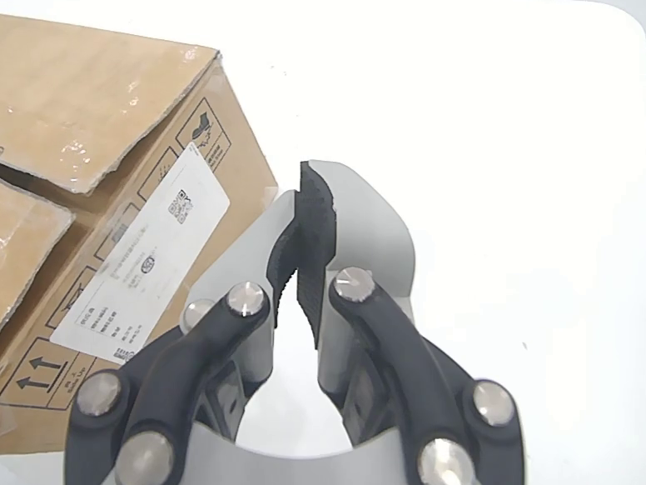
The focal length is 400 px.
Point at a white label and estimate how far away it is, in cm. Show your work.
Position in the image: (117, 310)
Opposite edges: (87, 353), (213, 173)
Size in the image = √((213 − 87)² + (353 − 173)²) = 220 px
Physical size ≈ 13.0 cm
Depth = focal length × physical size / size in the image = 400 × 13.0 / 220 = 23.6 cm
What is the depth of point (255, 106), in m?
0.431
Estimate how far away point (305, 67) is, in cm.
44.9
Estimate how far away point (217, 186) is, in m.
0.285
